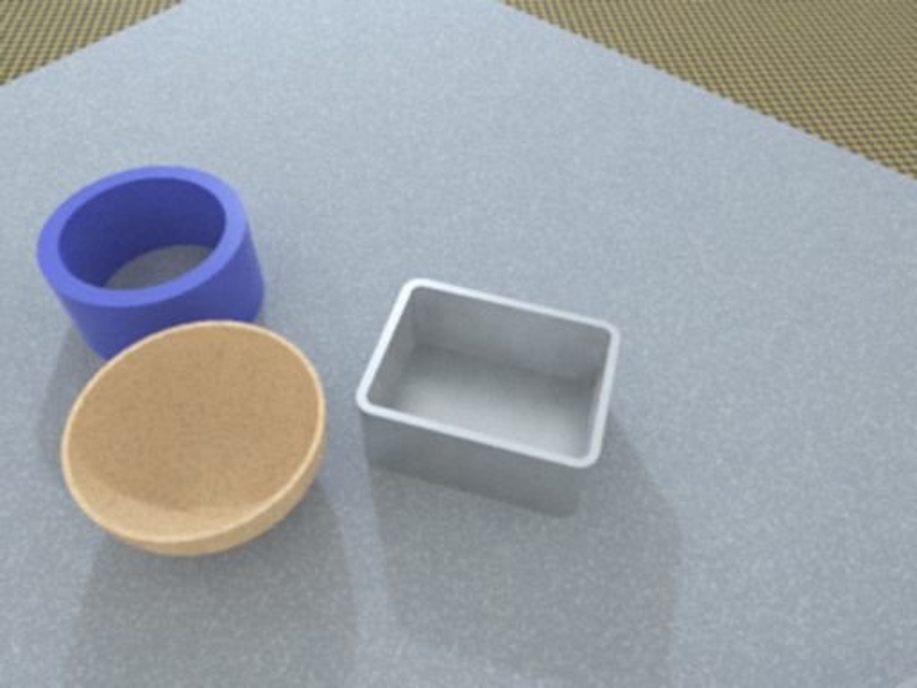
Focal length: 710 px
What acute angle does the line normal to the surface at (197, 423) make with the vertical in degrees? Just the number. 33
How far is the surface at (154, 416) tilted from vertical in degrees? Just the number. 43
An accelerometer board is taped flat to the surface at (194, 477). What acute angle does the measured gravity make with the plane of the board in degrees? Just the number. 90
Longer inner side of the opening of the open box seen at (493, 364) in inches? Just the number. 3.6
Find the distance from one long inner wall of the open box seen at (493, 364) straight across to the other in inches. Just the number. 2.6
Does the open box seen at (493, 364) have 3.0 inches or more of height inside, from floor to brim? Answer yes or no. No.
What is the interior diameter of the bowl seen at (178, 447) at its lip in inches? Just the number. 3.7
